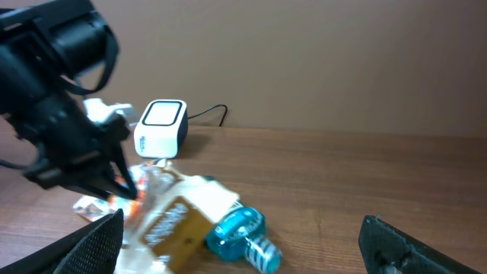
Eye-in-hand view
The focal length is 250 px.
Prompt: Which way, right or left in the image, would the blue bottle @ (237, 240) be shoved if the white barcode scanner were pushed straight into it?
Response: right

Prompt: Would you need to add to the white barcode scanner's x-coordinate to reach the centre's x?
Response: yes

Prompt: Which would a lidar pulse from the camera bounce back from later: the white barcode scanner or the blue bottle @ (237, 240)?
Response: the white barcode scanner

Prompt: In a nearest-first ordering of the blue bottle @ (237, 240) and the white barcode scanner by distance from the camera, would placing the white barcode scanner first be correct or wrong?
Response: wrong

